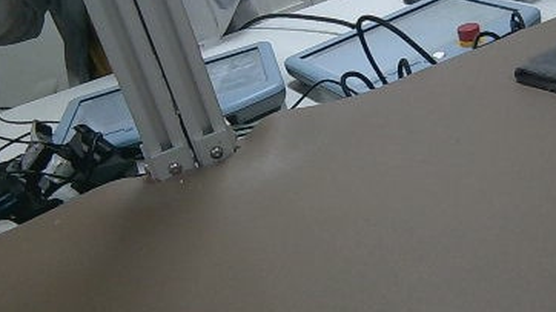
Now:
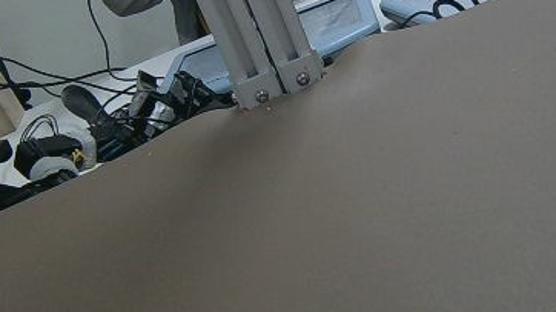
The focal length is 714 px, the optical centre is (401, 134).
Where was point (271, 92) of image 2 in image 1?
[184, 165]
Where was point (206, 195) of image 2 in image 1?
[120, 274]
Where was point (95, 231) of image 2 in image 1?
[2, 308]
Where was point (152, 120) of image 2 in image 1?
[48, 174]
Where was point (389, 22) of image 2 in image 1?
[293, 80]
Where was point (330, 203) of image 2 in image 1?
[248, 288]
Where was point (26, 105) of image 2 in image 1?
out of view
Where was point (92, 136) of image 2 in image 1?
out of view
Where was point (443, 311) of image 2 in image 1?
out of view
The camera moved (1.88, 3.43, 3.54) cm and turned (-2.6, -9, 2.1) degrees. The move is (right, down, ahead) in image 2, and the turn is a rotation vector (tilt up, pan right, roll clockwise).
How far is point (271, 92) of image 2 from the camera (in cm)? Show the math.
Same point in image 1: (184, 165)
Lens distortion: small
Corrected for the turn = (184, 165) rotated by (2.6, 9, -2.1) degrees = (303, 138)
Parallax in y = 138 − 92 = 46 px
Pixels from centre = 138 − 134 = 4 px
Depth = (focal length × move down − pixels from centre × move ahead) ÷ parallax = (714 × 3.43 − 4 × 3.54) ÷ 46 = (2449.02 − 14.16) ÷ 46 = 2434.86 ÷ 46 = 52.9 cm
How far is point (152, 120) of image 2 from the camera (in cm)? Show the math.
Same point in image 1: (48, 174)
Lens distortion: small
Corrected for the turn = (48, 174) rotated by (2.6, 9, -2.1) degrees = (180, 150)
Parallax in y = 150 − 120 = 30 px
Pixels from centre = 150 − 134 = 16 px
Depth = (focal length × move down − pixels from centre × move ahead) ÷ parallax = (714 × 3.43 − 16 × 3.54) ÷ 30 = (2449.02 − 56.64) ÷ 30 = 2392.38 ÷ 30 = 79.7 cm
